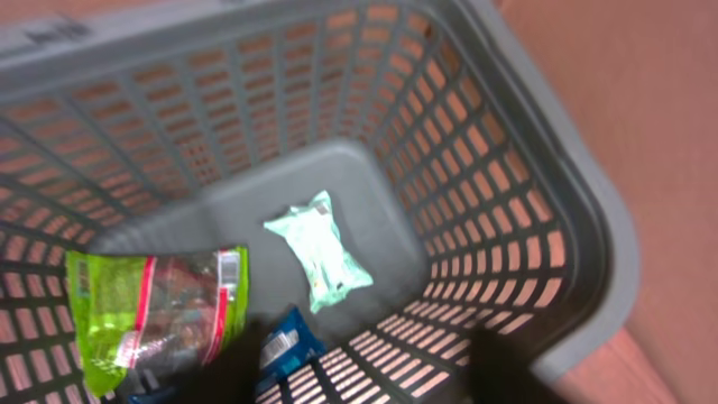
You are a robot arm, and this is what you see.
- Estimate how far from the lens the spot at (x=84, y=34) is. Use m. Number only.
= 0.205
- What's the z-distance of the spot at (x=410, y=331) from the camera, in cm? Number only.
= 34.5
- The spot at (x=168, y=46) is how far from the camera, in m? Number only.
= 0.231
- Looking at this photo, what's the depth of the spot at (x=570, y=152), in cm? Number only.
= 22.9
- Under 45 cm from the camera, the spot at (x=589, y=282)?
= yes
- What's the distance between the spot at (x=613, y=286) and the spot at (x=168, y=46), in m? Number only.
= 0.313
